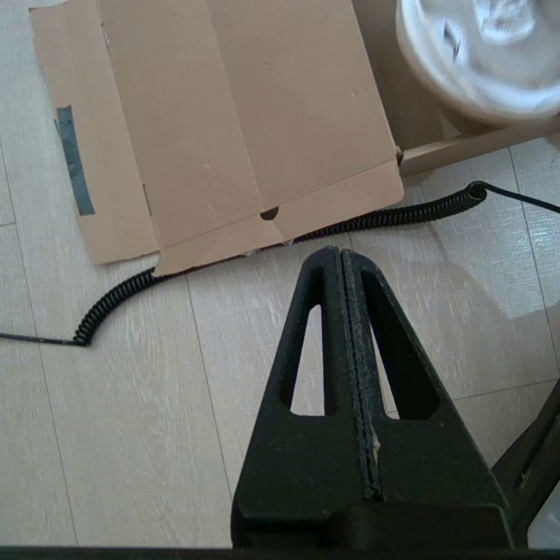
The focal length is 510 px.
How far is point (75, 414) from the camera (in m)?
0.668
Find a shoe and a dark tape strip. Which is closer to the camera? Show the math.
Shoe: at (479, 49), depth ≈ 47.5 cm
Dark tape strip: at (64, 115), depth ≈ 66.9 cm
Compare the depths: 47.5 < 66.9
Answer: shoe
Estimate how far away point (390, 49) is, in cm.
61.7
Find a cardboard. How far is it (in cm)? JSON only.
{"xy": [230, 150], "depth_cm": 60.3}
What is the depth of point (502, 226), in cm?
61.5
